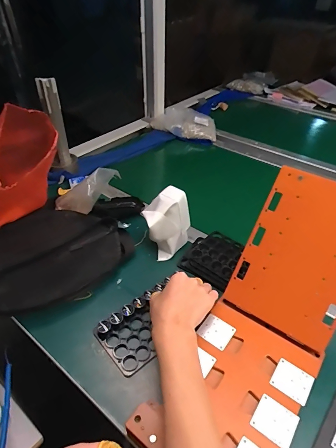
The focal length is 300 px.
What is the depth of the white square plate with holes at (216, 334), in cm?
46.8
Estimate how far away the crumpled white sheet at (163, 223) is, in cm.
61.7
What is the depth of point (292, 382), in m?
0.411
